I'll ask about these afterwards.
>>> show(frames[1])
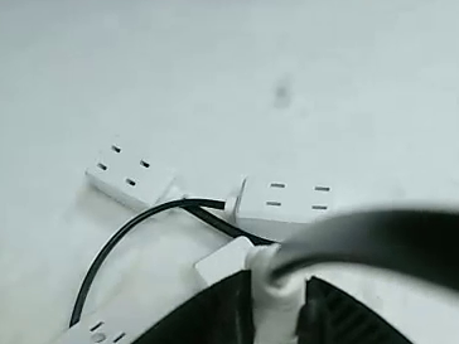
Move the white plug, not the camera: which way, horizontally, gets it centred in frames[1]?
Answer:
right
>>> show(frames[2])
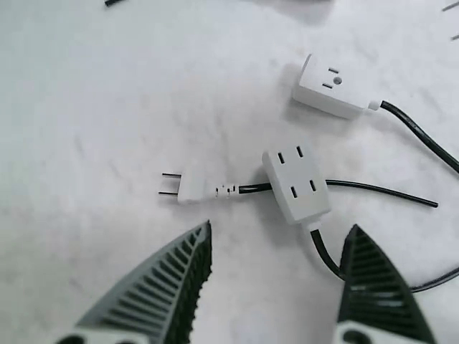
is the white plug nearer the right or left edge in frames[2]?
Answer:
right
